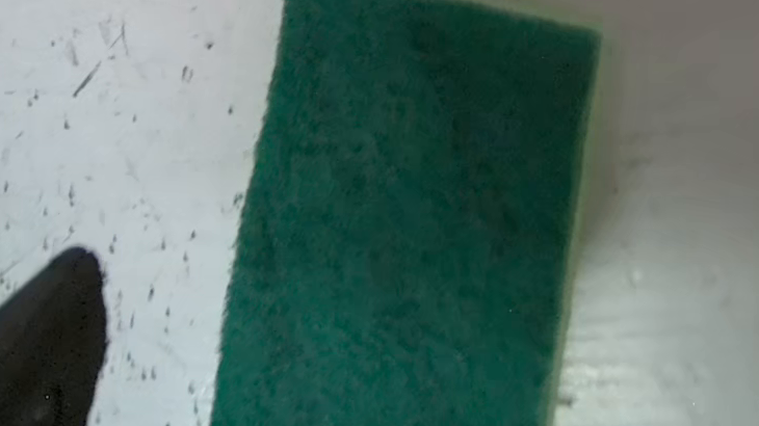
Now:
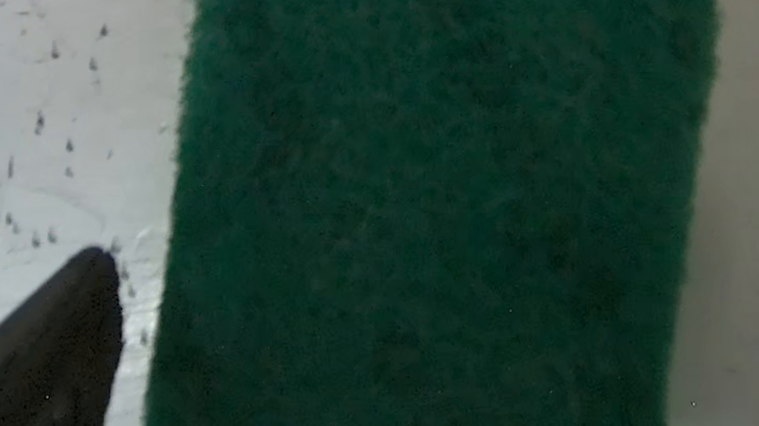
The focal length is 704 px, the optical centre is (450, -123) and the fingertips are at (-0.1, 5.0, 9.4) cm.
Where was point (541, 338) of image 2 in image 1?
out of view
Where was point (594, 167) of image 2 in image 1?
[471, 406]
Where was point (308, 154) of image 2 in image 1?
[295, 364]
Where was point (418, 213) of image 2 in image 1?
[359, 418]
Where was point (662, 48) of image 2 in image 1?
[519, 329]
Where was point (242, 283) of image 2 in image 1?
out of view
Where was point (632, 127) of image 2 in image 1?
[497, 382]
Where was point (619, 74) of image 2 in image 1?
[490, 342]
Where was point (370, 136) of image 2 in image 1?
[333, 359]
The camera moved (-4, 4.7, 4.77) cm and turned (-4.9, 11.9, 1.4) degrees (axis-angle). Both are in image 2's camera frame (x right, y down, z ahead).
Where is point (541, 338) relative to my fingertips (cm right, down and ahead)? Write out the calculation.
Same point in image 1: out of view, so can't triangulate
Depth ≈ 8.8 cm
Right of the camera ≈ 1.1 cm
Down from the camera ≈ 5.4 cm
From the fingertips = (right, down, depth) − fingertips = (1.1, 5.4, 8.8) − (-0.1, 5.0, 9.4) = (1.2, 0.4, -0.6) cm
Between the fingers? yes
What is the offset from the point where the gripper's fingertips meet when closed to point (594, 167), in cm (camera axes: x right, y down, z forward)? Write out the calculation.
Same point in image 1: (471, 406)
Lens distortion: small
Without the rotation = (471, 406) rotated by (4.9, -11.9, -1.4) degrees = (338, 324)
Disparity in x = 338 − 594 = -256 px
Pixels from centre = 338 − 450 = -112 px
Depth = (focal length × move right − pixels from centre × move ahead) / disparity = (704 × (-4) − (-112) × 4.77) / (-256) = (-2816 − (-534.24)) / (-256) = -2281.76 / (-256) = 8.9 cm
Right of the camera ≈ 1.8 cm
Down from the camera ≈ 3.5 cm
From the fingertips = (right, down, depth) − fingertips = (1.8, 3.5, 8.9) − (-0.1, 5.0, 9.4) = (1.9, -1.5, -0.5) cm
Between the fingers? maybe
